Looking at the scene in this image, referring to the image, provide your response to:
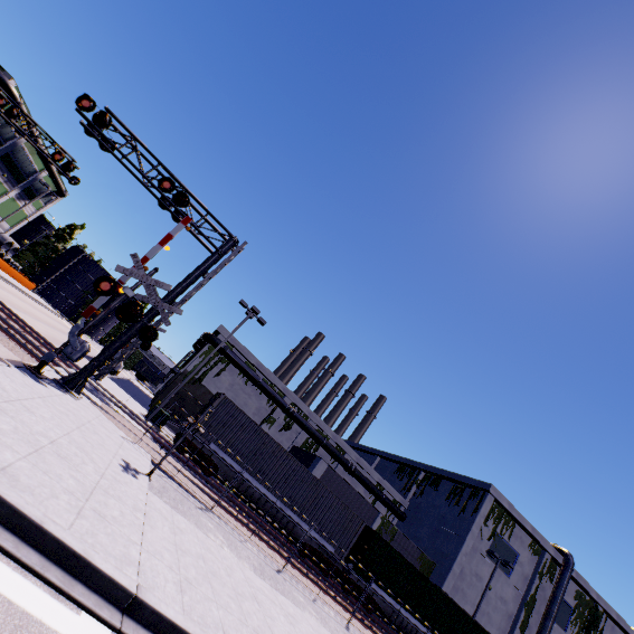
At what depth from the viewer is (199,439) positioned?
1933cm

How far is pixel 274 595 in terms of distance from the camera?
997cm

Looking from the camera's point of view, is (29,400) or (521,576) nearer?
(29,400)

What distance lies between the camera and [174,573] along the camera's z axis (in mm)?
6237

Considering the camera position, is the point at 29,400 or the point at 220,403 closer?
the point at 29,400

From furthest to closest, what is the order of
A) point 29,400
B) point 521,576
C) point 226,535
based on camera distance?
point 521,576
point 226,535
point 29,400

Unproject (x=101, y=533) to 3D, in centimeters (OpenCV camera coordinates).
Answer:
(-341, 344, 545)

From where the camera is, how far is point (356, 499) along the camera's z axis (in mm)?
32719

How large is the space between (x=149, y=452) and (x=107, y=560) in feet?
33.3

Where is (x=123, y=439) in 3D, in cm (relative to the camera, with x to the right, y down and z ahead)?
(-700, 448, 1257)

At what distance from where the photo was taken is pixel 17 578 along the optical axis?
3.80 m

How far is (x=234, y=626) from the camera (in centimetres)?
619

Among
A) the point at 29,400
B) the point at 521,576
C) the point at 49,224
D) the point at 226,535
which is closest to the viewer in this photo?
the point at 29,400

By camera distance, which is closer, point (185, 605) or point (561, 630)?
point (185, 605)

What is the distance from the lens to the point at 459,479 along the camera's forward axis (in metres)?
39.3

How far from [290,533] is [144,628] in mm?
18023

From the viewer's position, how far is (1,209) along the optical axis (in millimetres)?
49493

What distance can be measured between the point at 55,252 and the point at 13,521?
87093 millimetres

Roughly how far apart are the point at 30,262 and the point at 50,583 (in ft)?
279

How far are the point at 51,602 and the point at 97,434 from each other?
757 centimetres

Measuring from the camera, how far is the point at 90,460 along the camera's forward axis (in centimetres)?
802

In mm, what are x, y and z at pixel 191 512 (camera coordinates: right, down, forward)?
(-4381, 6848, 12141)

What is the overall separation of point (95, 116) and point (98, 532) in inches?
592
